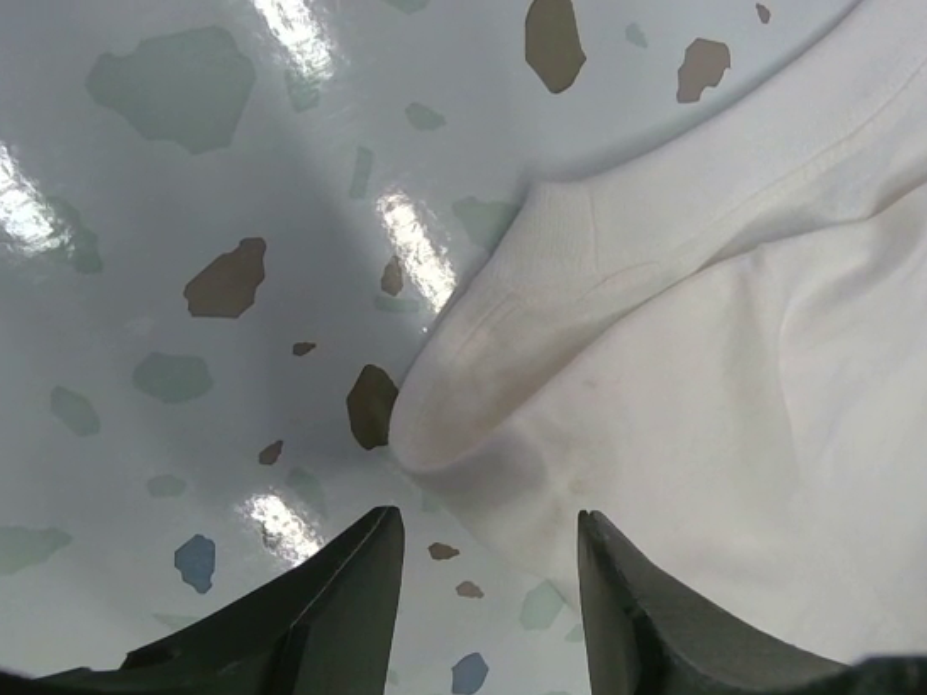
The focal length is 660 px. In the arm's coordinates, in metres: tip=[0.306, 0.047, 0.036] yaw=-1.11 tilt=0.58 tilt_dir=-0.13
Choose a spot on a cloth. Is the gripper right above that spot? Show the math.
Cloth: at (763, 343)
Where the gripper would land: (465, 486)
Gap right in the image ≈ 0.089 m
Gap up in the image ≈ 0.028 m
Image right, in the arm's axes = (cos(yaw), sin(yaw)) = (cos(-1.11), sin(-1.11)) = (0.445, -0.896)
Image up, in the arm's axes = (-sin(yaw), cos(yaw)) = (0.896, 0.445)
Move = gap right × image right + gap up × image up = 0.089 × (0.445, -0.896) + 0.028 × (0.896, 0.445) = (0.065, -0.067) m
Goal = tip + move = (0.306, 0.047) + (0.065, -0.067) = (0.371, -0.020) m
Distance to move = √(0.065² + (-0.067)²) = 0.093 m
Lined up (within 0.02 m)? 0.093 ≥ 0.02, so no
